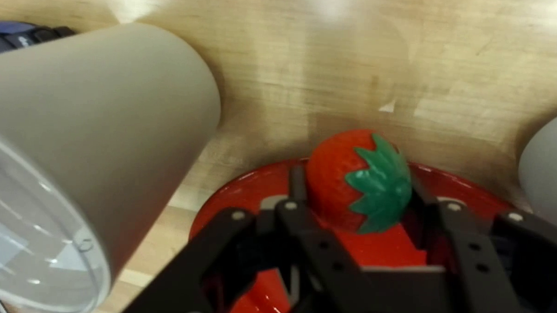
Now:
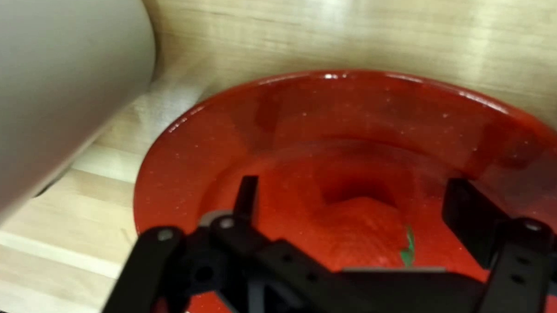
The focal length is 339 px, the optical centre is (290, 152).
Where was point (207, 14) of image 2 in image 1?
[262, 84]
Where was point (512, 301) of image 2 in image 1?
on the gripper
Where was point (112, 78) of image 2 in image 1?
[198, 137]
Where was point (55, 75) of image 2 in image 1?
[173, 143]
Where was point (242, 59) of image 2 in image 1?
[287, 116]
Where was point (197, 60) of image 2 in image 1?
[251, 116]
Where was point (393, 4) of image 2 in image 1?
[402, 80]
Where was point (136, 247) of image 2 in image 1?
on the gripper
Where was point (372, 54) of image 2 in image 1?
[388, 114]
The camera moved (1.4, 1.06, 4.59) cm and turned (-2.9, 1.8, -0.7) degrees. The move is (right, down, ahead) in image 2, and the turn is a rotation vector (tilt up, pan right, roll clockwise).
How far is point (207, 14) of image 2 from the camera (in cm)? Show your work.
In image 1: (262, 84)
Lens distortion: small
Corrected for the turn = (262, 84) rotated by (2.9, -1.8, 0.7) degrees = (252, 65)
Parallax in y = 65 - 14 = 51 px
Pixels from centre = 65 - 152 = -87 px
Depth = (focal length * move down - pixels from centre * move ahead) / parallax = (339 * 1.06 - (-87) * 4.59) / 51 = (359.34 - (-399.33)) / 51 = 758.67 / 51 = 14.9 cm
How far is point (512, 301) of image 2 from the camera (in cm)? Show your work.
In image 1: it moves with the camera, so can't triangulate
Estimated depth ~ 7.4 cm
